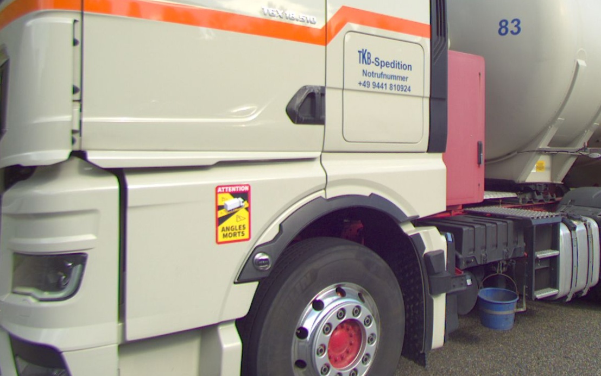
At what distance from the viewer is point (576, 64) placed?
14.3 ft

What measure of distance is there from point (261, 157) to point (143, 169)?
0.54m

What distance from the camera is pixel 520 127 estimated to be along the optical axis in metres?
4.63

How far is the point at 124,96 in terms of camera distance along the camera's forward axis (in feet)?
7.34

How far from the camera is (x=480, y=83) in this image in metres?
3.87

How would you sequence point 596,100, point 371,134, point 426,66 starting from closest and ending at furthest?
point 371,134 → point 426,66 → point 596,100

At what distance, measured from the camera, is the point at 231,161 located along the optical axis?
8.19 ft

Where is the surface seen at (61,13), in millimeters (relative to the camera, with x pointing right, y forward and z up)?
(-915, 2161, 649)

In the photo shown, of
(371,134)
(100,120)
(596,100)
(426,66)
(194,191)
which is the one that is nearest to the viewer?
(100,120)

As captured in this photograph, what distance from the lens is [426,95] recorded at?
3112 millimetres

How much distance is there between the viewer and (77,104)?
7.05 feet

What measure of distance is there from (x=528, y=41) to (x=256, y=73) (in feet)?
9.54

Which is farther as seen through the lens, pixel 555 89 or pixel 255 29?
pixel 555 89

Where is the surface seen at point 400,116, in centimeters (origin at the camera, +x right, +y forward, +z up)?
(57, 302, 39)

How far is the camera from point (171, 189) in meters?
2.32

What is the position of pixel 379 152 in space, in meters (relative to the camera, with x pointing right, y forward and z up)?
(0.44, 2.97, 0.19)

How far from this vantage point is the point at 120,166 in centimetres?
225

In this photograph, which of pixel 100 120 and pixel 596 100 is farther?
pixel 596 100

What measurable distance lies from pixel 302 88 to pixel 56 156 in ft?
3.61

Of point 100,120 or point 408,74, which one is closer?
point 100,120

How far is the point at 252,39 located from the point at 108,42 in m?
0.61

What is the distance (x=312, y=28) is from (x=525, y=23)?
2604 mm

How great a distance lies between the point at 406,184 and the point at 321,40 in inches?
36.3
